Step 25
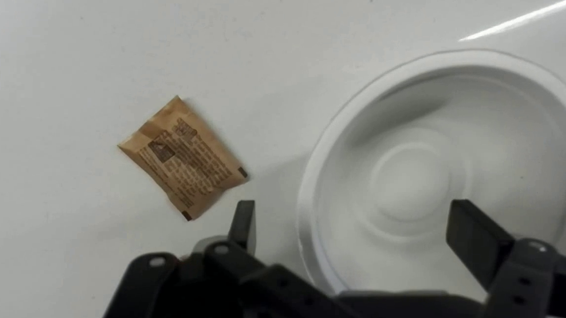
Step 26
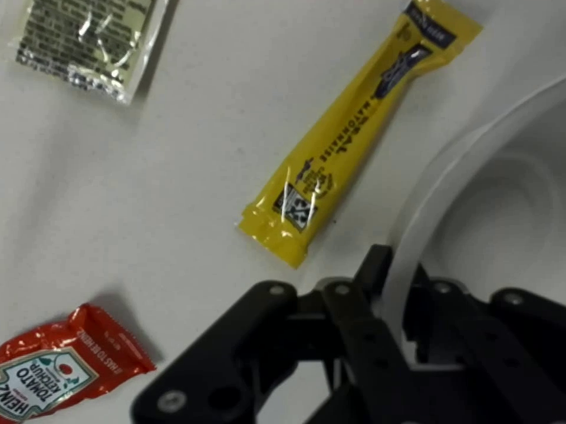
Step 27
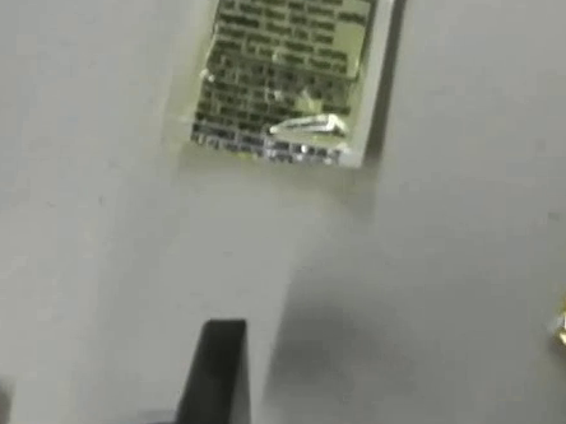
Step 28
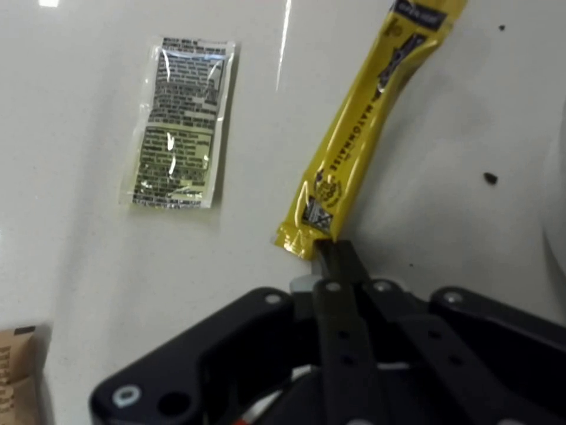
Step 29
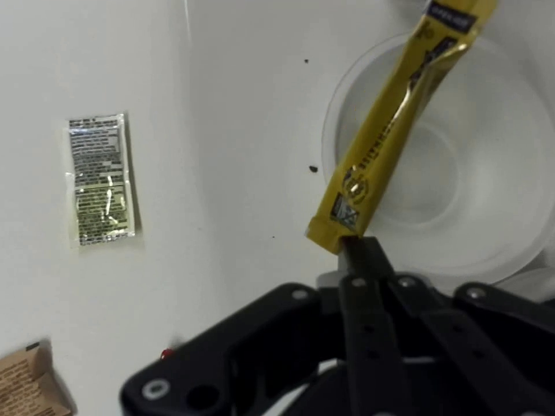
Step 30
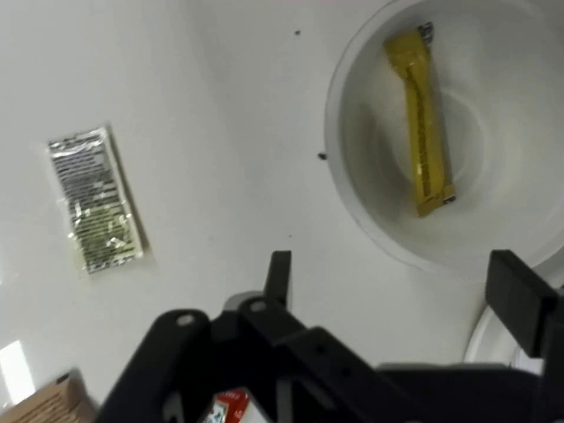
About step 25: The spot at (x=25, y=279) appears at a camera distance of 23 centimeters.
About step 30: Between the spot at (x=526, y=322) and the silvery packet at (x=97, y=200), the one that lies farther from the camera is the silvery packet at (x=97, y=200).
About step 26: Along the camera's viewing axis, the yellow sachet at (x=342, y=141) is 16 centimeters out.
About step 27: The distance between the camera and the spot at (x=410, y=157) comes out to 17 centimeters.
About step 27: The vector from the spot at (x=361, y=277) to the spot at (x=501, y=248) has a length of 3 centimeters.
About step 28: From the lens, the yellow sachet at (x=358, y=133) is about 15 centimeters away.
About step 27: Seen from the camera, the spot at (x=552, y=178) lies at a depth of 17 centimeters.
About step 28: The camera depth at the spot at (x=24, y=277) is 16 centimeters.
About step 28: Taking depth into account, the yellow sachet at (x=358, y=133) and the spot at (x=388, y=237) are 5 centimeters apart.
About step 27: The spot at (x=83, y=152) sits 17 centimeters from the camera.
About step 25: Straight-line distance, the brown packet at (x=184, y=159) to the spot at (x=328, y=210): 9 centimeters.
